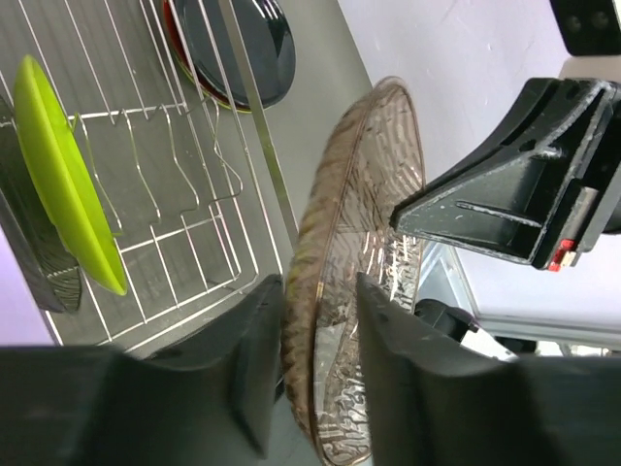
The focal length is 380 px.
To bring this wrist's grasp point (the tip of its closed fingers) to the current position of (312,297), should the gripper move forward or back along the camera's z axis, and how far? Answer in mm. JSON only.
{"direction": "back", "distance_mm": 30}

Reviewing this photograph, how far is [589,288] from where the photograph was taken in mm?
645

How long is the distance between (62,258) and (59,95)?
0.131m

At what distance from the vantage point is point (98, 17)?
1.064ft

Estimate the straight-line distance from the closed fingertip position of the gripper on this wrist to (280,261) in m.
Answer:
0.304

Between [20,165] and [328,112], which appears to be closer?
[20,165]

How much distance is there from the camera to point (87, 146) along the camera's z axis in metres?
0.314

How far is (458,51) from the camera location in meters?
0.544

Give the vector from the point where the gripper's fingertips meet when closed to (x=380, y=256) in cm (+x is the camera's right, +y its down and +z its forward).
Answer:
(3.3, -0.7, 5.1)

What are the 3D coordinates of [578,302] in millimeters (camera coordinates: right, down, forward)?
(470, 123, 670)

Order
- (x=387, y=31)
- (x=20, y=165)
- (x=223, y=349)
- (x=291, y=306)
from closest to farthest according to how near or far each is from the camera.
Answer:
(x=223, y=349)
(x=291, y=306)
(x=20, y=165)
(x=387, y=31)

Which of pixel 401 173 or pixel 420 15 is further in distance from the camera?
pixel 420 15

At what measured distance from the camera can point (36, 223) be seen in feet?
0.930

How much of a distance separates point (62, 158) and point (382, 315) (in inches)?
6.56

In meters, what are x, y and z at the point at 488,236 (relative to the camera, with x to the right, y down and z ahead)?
(0.100, 0.002, 0.219)

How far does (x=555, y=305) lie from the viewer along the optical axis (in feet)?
2.295

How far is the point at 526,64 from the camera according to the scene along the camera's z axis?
507 mm

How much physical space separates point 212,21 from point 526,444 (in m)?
0.438

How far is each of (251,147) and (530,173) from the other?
302 millimetres

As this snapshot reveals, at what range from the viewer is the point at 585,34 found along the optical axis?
8.20 inches

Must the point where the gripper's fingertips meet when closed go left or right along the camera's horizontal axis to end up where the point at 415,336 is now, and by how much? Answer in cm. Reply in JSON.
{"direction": "right", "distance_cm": 2.0}

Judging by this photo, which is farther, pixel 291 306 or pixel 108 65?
pixel 108 65

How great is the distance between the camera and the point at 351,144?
146mm

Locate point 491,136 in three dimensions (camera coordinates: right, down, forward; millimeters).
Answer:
(103, -57, 221)

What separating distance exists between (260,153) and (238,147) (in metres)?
0.030

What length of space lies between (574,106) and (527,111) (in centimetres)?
2.8

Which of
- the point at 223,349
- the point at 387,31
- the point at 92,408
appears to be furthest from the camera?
the point at 387,31
